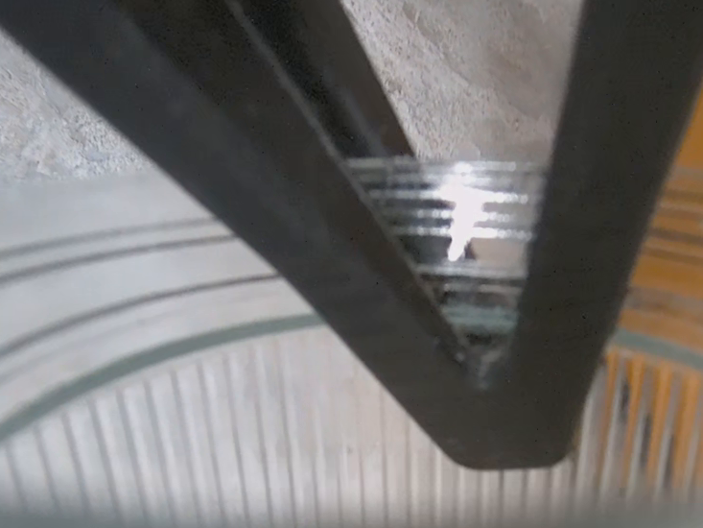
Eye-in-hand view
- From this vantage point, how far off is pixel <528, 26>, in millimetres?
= 329
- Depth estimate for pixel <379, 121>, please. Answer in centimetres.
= 8.8
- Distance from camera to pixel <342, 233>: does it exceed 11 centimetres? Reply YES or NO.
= NO
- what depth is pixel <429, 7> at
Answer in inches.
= 12.7
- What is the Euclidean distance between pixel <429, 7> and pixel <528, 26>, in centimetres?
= 4.9
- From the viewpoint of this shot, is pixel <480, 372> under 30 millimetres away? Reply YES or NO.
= NO
